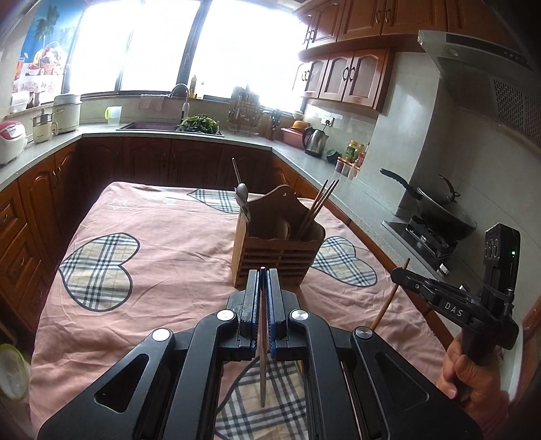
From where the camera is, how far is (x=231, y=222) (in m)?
0.56

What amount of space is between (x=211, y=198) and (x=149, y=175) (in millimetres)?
933

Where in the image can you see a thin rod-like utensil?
(263, 366)

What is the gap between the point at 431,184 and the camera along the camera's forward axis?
768mm

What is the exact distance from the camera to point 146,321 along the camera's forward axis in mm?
257

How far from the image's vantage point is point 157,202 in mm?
555

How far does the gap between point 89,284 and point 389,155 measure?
48.10 inches

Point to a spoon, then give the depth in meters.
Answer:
(242, 193), 0.330 meters

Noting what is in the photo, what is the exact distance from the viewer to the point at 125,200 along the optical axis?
51.6 cm

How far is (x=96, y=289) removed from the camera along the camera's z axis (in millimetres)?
263

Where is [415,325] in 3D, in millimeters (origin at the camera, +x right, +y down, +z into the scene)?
(367, 245, 348)

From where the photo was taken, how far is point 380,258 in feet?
1.92

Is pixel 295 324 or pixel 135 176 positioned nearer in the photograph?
pixel 295 324

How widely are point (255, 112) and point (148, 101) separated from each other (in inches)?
38.21

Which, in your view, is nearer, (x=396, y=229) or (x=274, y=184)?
(x=396, y=229)

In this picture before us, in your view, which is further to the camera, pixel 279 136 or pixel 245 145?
pixel 279 136

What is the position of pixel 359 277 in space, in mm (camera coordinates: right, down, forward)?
(251, 139, 473)

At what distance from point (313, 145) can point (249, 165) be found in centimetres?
55.2

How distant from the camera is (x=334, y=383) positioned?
4.2 cm
